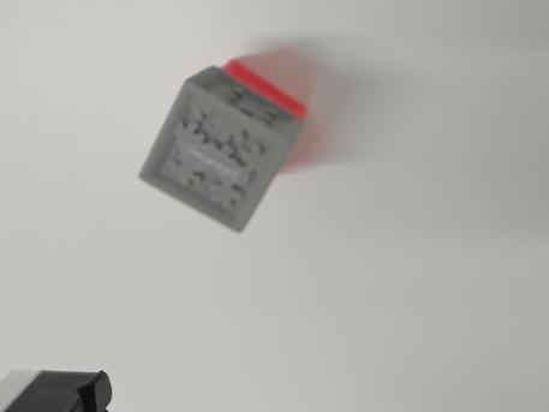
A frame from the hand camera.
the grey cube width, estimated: 2.2in
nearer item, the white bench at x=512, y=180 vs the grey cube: the grey cube
